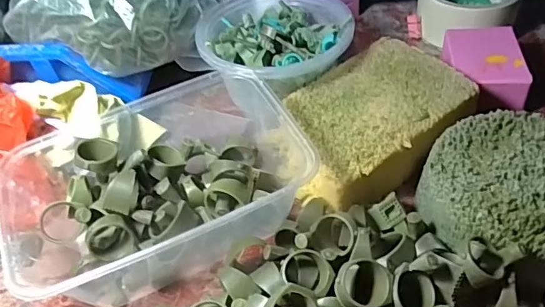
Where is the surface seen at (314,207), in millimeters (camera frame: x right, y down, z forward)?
(26, 33, 290)

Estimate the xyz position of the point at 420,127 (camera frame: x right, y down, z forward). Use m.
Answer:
(0.093, -0.016, 0.301)

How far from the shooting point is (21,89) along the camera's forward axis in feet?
1.176

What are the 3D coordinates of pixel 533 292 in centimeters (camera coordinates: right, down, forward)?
(13.8, 7.4, 24.8)

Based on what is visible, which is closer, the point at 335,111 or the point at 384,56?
the point at 335,111

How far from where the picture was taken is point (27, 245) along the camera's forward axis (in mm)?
316

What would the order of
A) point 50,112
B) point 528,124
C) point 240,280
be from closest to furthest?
1. point 240,280
2. point 528,124
3. point 50,112

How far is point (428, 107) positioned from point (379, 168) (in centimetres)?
5.6

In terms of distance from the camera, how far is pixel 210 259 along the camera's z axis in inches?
11.85

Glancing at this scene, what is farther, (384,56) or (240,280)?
(384,56)

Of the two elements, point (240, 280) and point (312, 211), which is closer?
point (240, 280)

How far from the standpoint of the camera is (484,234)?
0.815 feet

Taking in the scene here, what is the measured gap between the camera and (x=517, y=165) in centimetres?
26.7

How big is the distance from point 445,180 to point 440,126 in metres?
0.046

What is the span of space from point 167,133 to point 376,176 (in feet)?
0.576

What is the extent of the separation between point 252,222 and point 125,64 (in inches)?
6.11

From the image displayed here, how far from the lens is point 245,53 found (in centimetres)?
36.1

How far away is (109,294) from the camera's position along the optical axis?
0.289 meters

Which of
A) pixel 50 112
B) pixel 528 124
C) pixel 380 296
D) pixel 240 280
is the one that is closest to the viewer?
pixel 380 296

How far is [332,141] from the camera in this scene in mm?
304

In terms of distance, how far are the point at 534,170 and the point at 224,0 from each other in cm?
26.4

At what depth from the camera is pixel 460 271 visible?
23.6 cm

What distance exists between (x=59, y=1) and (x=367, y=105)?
0.710 ft
